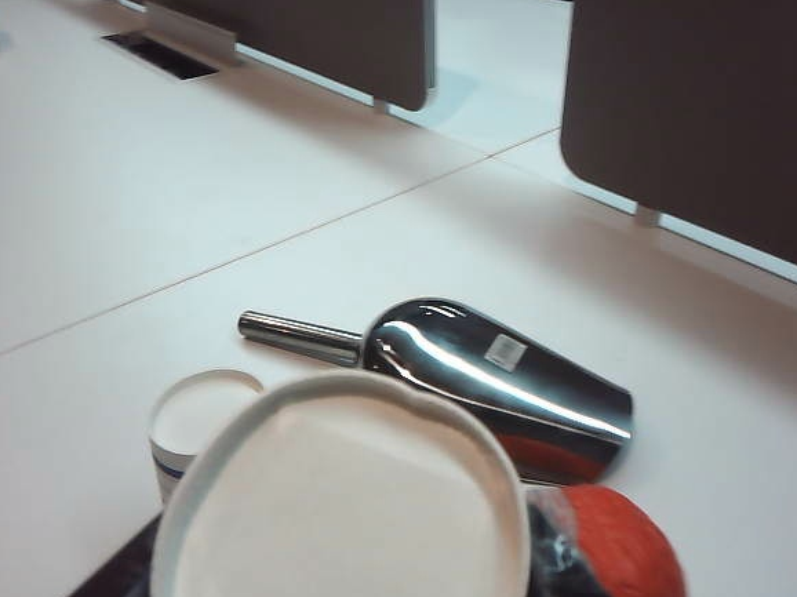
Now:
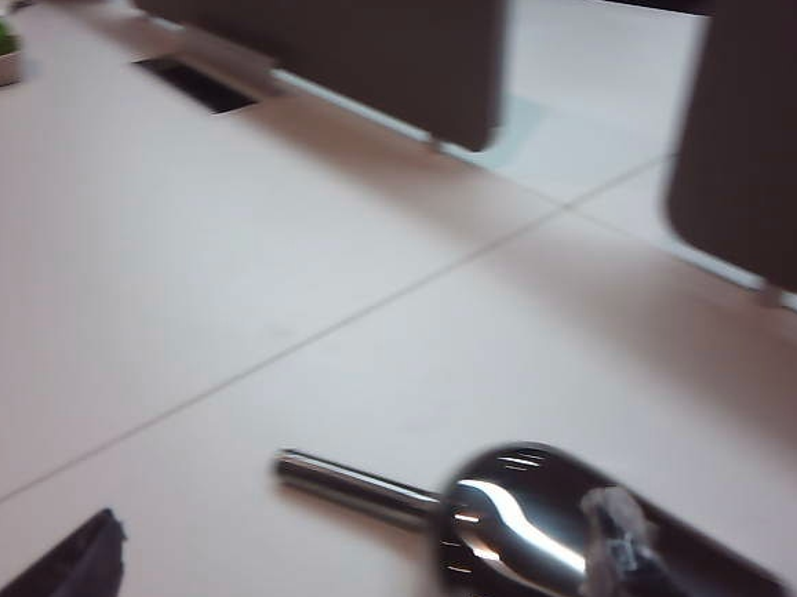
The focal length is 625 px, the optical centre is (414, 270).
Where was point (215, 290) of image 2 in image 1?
[185, 212]
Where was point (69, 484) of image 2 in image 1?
[65, 341]
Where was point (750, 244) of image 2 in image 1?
[627, 173]
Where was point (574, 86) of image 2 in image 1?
[508, 66]
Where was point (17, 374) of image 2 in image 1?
[12, 269]
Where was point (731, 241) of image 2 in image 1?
[613, 172]
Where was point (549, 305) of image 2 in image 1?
[469, 223]
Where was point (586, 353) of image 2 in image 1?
[495, 255]
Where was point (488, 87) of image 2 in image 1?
[425, 51]
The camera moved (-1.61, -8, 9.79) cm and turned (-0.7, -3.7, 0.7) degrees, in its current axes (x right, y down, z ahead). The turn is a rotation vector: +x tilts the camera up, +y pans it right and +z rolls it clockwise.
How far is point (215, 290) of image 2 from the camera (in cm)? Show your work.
In image 1: (185, 212)
Lens distortion: small
With the camera's turn undone = (185, 212) rotated by (0.7, 3.7, -0.7) degrees = (229, 208)
Shift in y = 208 - 290 = -82 px
Pixels from centre = 208 - 270 = -62 px
Depth = (focal length * move down - pixels from centre * move ahead) / shift = (625 * (-8) - (-62) * 9.79) / (-82) = (-5000 - (-606.98)) / (-82) = -4393.02 / (-82) = 53.6 cm
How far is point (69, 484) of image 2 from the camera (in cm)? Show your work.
In image 1: (65, 341)
Lens distortion: small
With the camera's turn undone = (65, 341) rotated by (0.7, 3.7, -0.7) degrees = (117, 335)
Shift in y = 335 - 484 = -149 px
Pixels from centre = 335 - 270 = 65 px
Depth = (focal length * move down - pixels from centre * move ahead) / shift = (625 * (-8) - 65 * 9.79) / (-149) = (-5000 - 636.35) / (-149) = -5636.35 / (-149) = 37.8 cm
